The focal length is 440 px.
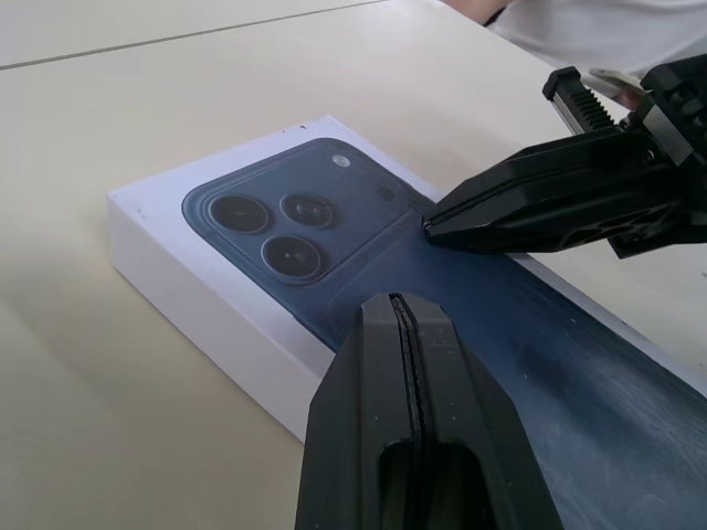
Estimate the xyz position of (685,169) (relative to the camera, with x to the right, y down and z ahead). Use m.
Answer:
(0.100, -0.030, 0.130)

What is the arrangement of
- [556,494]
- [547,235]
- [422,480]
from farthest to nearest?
[547,235] > [556,494] > [422,480]

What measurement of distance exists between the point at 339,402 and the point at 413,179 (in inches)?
4.91

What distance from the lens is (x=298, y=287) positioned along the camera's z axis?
11.8cm

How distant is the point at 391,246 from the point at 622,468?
88mm

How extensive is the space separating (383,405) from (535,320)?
0.319 feet

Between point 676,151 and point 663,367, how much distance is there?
0.230ft

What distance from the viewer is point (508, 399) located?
2.61 inches

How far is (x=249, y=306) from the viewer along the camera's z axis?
11.4cm

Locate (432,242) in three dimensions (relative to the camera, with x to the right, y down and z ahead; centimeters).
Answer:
(2.7, -0.9, 14.9)

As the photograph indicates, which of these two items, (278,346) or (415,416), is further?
(278,346)

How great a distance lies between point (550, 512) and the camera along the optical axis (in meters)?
0.053

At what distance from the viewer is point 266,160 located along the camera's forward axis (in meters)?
0.152

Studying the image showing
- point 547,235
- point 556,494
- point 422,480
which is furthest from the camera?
point 547,235

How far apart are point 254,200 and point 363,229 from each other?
3.6 cm

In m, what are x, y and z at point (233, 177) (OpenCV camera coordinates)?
(-0.039, -0.029, 0.140)

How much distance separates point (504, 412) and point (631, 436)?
0.084 meters

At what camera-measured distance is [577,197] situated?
133 millimetres

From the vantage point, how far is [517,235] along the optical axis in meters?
0.144

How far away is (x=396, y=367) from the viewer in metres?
0.068

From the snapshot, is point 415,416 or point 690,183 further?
point 690,183

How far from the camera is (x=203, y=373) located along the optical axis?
0.454 feet

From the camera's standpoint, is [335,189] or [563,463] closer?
[563,463]
